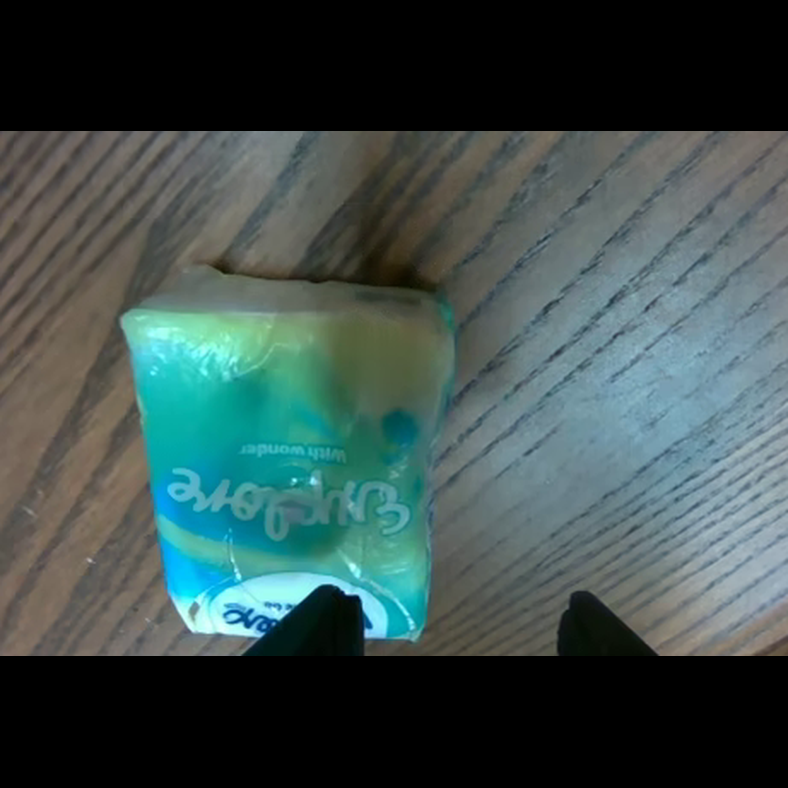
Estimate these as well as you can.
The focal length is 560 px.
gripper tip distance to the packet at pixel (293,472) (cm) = 3.7
